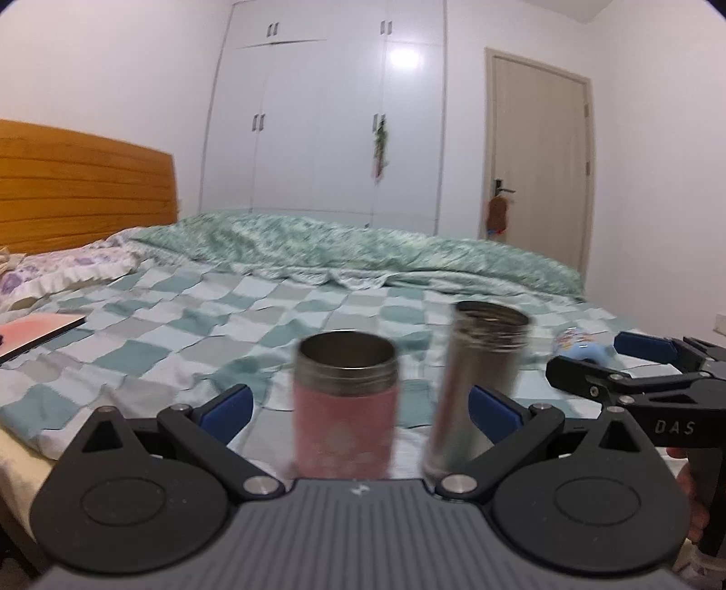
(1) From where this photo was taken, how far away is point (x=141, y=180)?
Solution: Roughly 146.5 cm from the viewpoint.
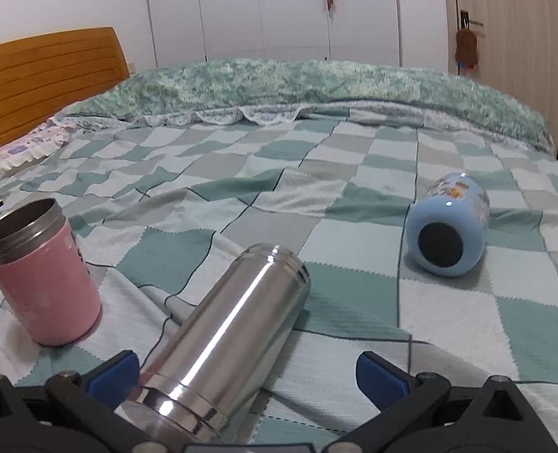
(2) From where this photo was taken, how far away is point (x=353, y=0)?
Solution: Roughly 164.7 cm from the viewpoint.
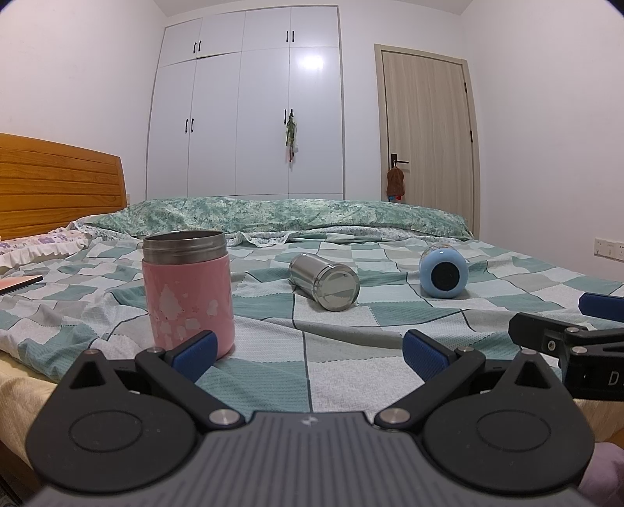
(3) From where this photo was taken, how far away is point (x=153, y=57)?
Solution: Roughly 195.4 cm from the viewpoint.
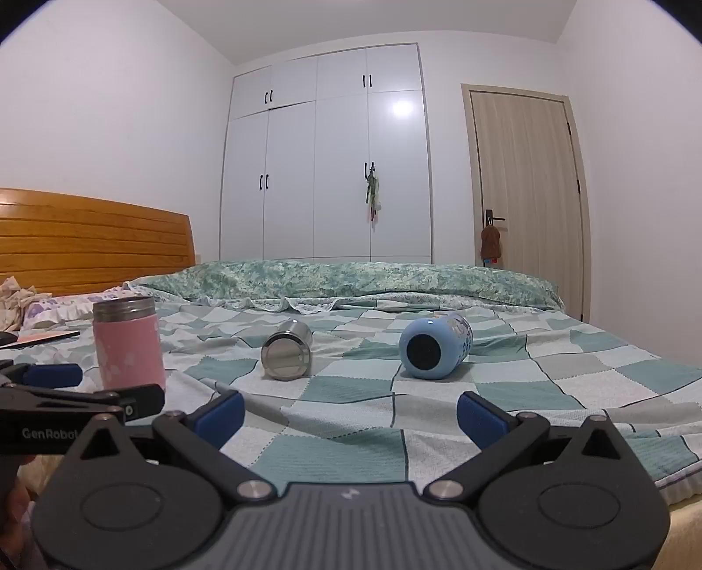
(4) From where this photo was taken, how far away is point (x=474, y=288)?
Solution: Roughly 102.3 cm from the viewpoint.
